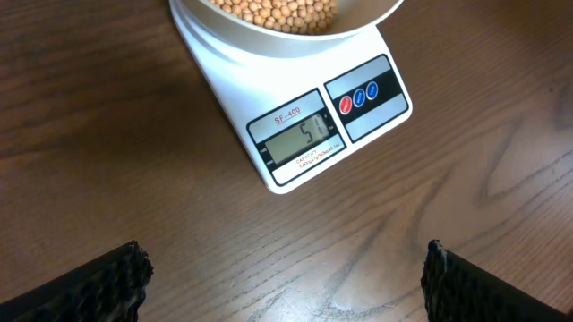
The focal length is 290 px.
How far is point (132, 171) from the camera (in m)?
0.213
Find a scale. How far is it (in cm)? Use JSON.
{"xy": [311, 105], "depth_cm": 23.2}
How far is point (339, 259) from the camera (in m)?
0.244
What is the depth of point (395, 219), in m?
0.261
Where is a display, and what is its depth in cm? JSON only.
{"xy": [307, 133], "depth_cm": 23.1}
